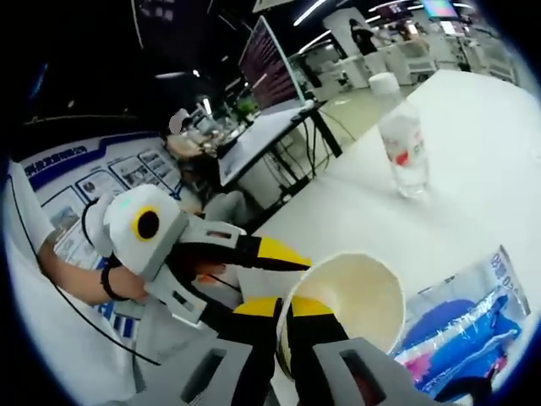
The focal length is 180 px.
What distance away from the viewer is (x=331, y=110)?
2.920 m

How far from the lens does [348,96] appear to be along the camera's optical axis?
2.997 m

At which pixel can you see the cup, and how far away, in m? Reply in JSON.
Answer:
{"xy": [351, 292], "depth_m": 0.116}

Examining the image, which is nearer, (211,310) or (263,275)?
(211,310)

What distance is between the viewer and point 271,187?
1723 millimetres

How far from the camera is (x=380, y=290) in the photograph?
10.5cm

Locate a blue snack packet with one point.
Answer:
(469, 326)

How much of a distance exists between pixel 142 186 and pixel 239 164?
0.892 ft

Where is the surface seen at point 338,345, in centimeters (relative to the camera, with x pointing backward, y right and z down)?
(-5.1, 2.3, 5.1)

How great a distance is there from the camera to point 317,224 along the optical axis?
0.312 metres

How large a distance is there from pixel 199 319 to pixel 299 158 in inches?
91.19

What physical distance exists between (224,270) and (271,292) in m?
0.122

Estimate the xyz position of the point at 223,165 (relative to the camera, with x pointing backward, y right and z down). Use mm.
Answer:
(-474, -152, -127)

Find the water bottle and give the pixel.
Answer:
[401, 148]

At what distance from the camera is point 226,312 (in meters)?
0.119

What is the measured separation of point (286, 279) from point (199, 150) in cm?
224.6

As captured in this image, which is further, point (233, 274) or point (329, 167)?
point (329, 167)

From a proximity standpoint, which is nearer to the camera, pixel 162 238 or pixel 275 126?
pixel 162 238

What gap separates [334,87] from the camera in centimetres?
350.2

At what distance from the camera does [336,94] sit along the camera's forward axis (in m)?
3.549
